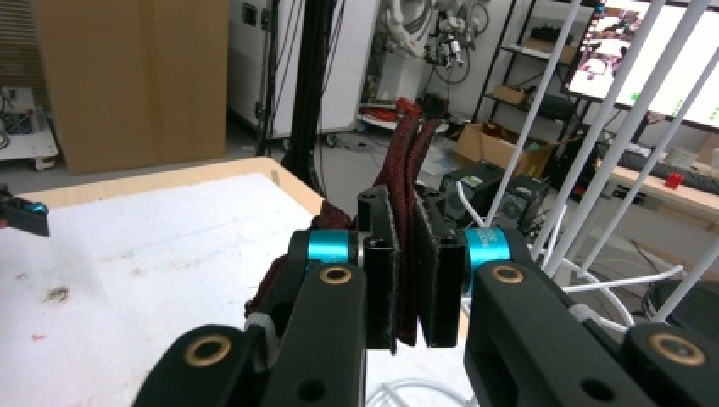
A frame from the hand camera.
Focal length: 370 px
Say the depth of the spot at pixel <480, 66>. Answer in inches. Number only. 125.5
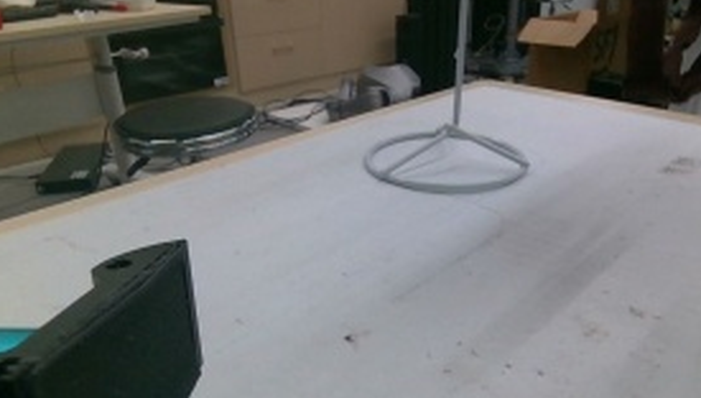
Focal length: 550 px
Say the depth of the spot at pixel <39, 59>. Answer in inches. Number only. 86.5
